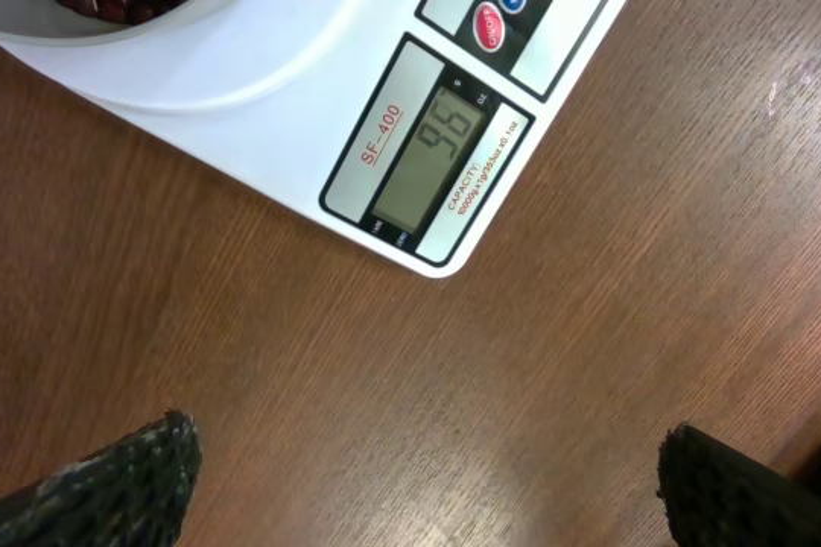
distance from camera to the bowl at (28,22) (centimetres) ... 11.2
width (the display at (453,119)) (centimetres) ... 1.8
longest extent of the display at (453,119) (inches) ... 2.0
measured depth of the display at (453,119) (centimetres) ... 17.8
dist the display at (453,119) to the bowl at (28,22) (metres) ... 0.120
